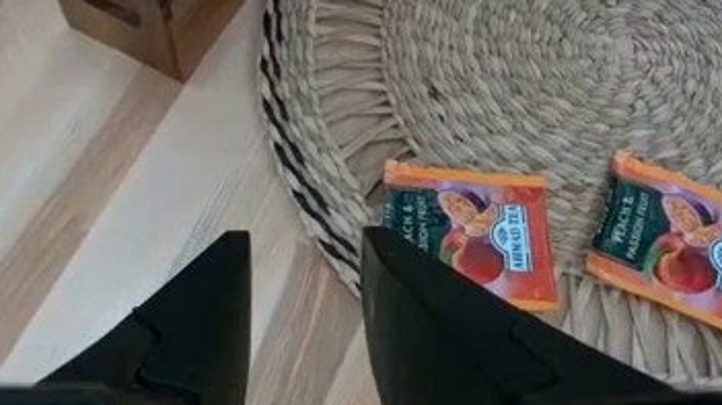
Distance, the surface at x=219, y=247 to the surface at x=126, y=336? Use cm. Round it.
3
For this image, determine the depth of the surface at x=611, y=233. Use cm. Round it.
33
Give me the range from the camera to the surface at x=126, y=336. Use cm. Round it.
7
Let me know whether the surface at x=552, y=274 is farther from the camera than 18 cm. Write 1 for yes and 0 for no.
1
